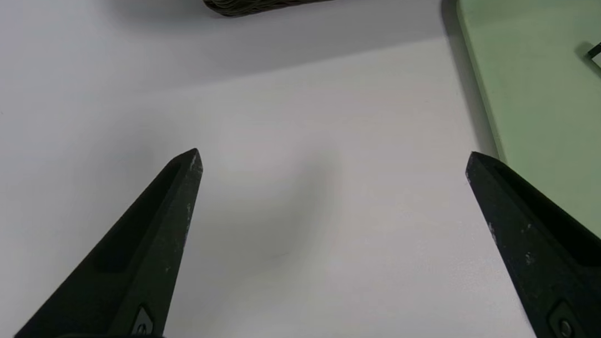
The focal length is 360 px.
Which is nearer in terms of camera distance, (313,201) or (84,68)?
(313,201)

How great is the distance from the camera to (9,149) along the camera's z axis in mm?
270

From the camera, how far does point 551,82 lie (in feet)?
0.77

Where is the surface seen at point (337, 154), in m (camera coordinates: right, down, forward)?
(0.025, -0.010, 0.242)

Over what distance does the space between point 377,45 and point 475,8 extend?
0.07 m

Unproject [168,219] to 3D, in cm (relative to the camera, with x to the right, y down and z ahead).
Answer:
(-3.4, 1.3, 9.1)

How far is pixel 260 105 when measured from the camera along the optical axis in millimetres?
256

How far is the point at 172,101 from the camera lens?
0.867 ft

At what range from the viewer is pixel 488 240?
0.720ft

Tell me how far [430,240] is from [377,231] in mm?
33

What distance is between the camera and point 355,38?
0.858ft

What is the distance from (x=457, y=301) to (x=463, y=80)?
0.15m

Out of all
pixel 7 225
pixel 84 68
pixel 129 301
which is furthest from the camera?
pixel 84 68

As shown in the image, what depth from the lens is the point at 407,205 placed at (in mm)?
230

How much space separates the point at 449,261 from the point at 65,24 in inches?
13.38

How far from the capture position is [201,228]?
24.0 centimetres

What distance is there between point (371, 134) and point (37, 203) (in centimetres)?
24.3

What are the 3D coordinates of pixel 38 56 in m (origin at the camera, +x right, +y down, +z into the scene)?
(-0.208, -0.090, 0.287)

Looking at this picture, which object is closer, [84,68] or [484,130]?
[484,130]

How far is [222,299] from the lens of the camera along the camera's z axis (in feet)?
0.75

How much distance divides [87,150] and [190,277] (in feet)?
0.40

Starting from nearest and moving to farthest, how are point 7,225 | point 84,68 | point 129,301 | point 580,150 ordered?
1. point 129,301
2. point 580,150
3. point 7,225
4. point 84,68

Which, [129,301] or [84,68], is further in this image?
[84,68]
